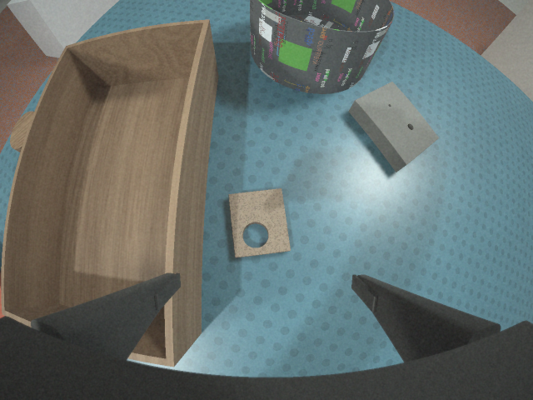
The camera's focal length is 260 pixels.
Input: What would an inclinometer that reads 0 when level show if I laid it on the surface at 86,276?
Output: Around 0 deg
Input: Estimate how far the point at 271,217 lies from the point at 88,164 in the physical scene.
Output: Around 266 mm
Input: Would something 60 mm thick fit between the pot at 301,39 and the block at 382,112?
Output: Nope
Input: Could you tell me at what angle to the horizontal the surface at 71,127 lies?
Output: Around 90 deg
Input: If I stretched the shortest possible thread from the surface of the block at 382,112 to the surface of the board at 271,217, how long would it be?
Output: Around 152 mm
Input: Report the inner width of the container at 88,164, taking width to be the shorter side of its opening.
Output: Around 201 mm
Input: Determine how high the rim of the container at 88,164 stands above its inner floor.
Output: Around 102 mm
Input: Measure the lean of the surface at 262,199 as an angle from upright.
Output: Around 90 deg
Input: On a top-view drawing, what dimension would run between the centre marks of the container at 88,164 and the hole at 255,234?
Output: Around 178 mm
